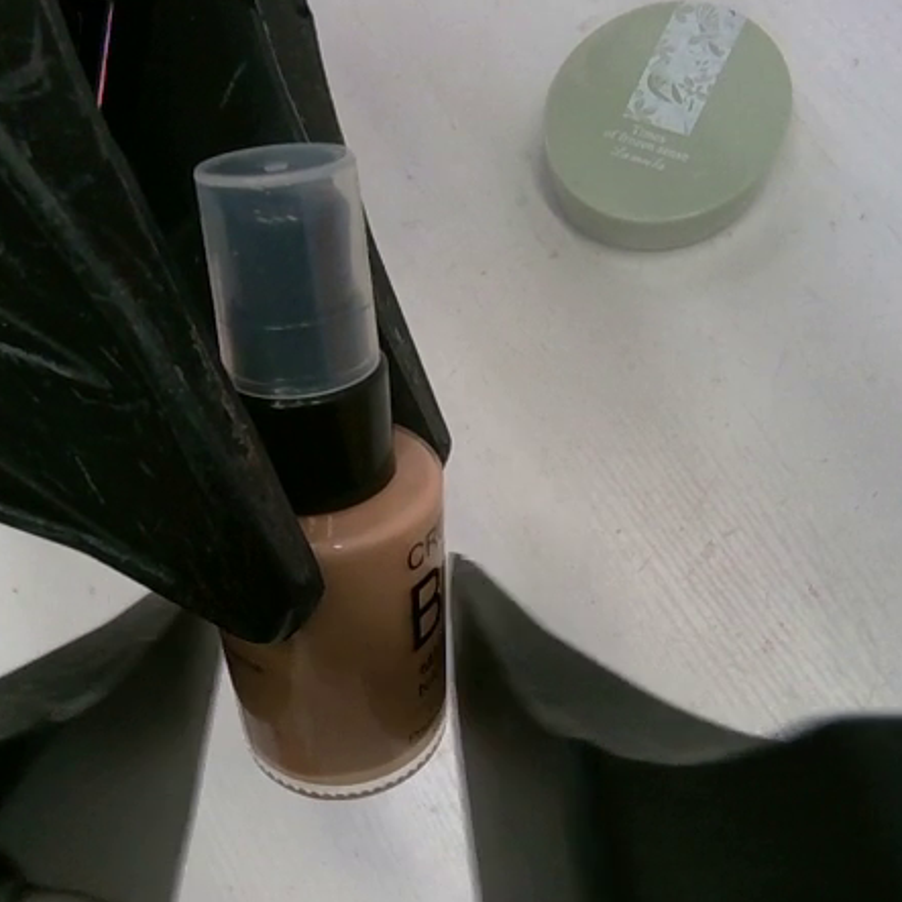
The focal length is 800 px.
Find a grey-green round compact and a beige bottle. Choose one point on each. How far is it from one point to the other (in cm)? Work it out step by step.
Grey-green round compact: at (668, 123), depth ≈ 25.2 cm
Beige bottle: at (339, 601), depth ≈ 10.5 cm
Gap across the image ≈ 16.5 cm
Depth gap = 25.2 - 10.5 = 14.7 cm
Total distance = √(gap across the image² + depth gap²) = √(16.5² + 14.7²) = 22.1 cm
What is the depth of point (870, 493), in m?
0.249
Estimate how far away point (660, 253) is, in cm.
27.6
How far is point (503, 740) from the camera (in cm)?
8.9
